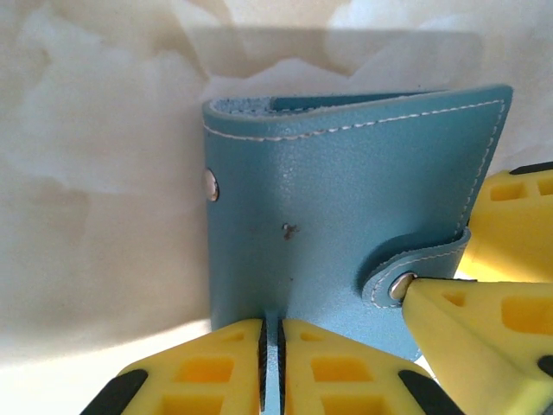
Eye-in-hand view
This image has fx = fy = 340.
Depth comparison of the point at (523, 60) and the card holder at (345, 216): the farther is the point at (523, 60).
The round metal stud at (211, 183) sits seven centimetres from the camera.
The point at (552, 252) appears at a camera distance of eleven centimetres.
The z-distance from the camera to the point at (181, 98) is seven centimetres.
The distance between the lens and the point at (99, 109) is six centimetres.
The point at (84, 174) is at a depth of seven centimetres.
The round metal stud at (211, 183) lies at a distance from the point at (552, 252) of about eleven centimetres.
